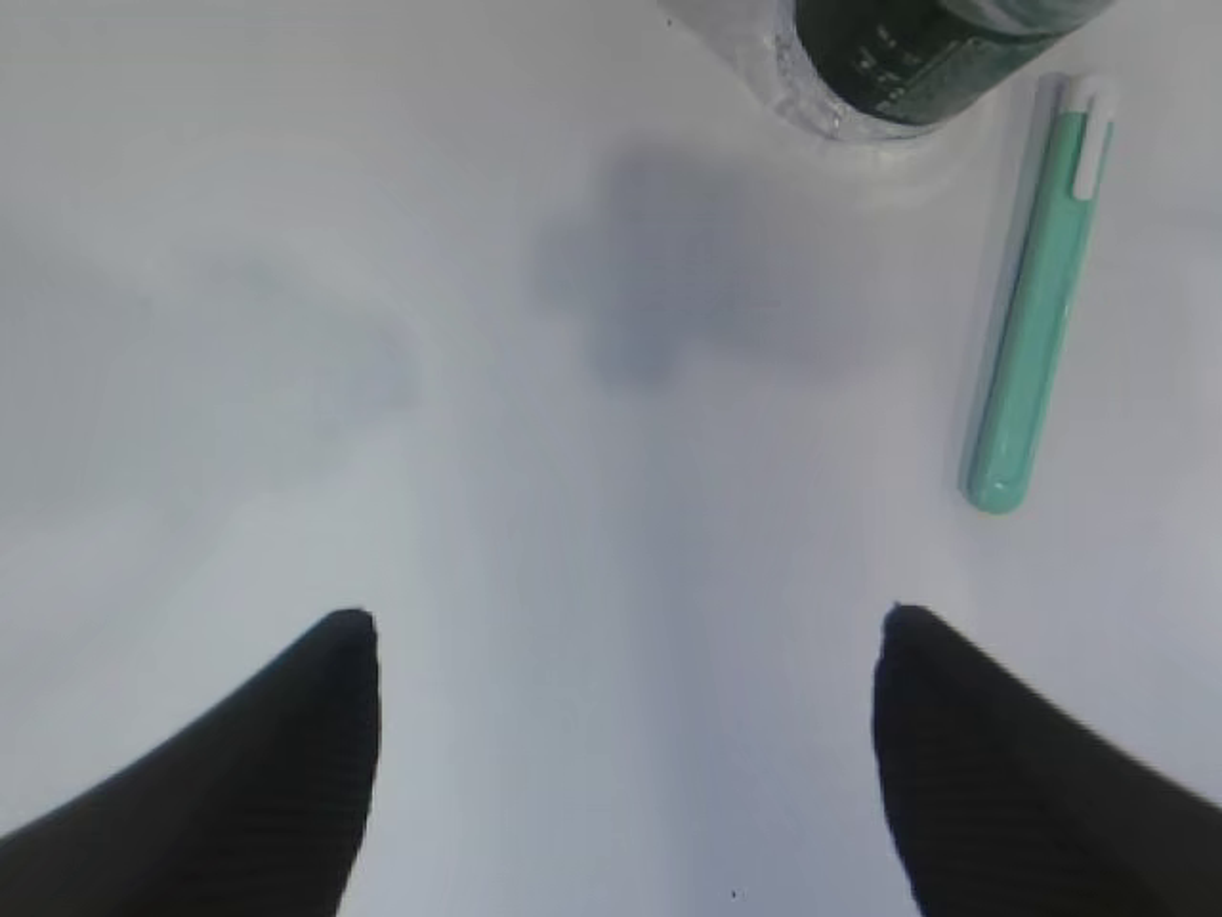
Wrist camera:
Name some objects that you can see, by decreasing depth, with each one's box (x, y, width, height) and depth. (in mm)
- green pen: [966, 75, 153, 439], 268 mm
- dark green bottle: [796, 0, 317, 128], 211 mm

